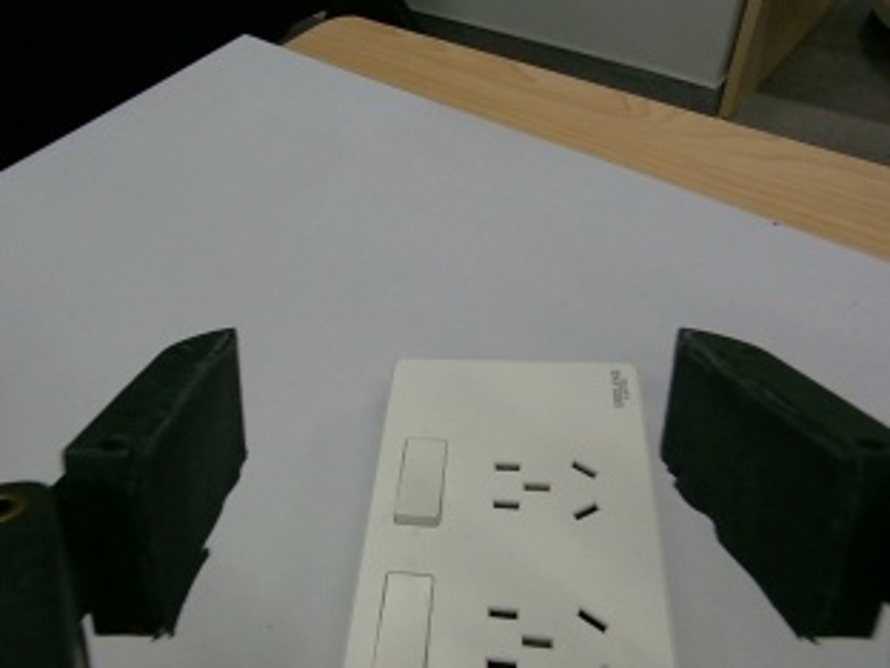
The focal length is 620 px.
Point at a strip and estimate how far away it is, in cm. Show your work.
Pixel: (514, 532)
Opposite edges: (369, 513), (654, 513)
Span in the image = 654 - 369 = 285 px
Physical span: about 8.4 cm
Depth = focal length * physical span / span in the image = 620 * 8.4 / 285 = 18.3 cm
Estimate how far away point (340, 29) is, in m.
0.519
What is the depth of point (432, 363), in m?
0.224
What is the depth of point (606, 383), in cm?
20.8
